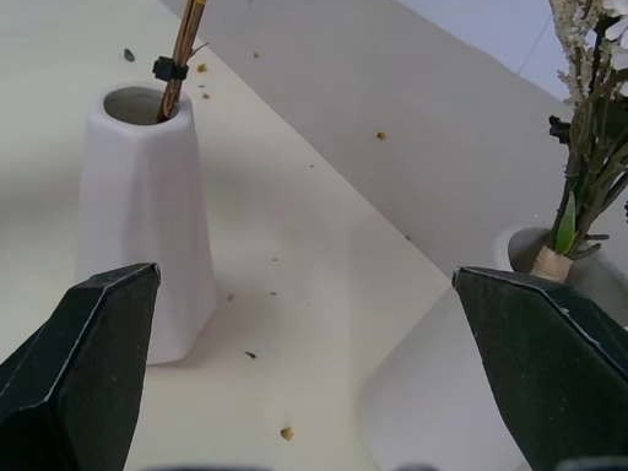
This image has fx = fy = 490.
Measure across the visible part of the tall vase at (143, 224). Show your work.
True size ≈ 5.7 cm
Endpoints: (80, 232), (204, 217)
Size in the image = sqrt((204 - 80)^2 + (232 - 217)^2) = 125 px
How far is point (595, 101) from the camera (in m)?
0.158
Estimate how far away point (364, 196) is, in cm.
42.5
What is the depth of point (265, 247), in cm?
35.5
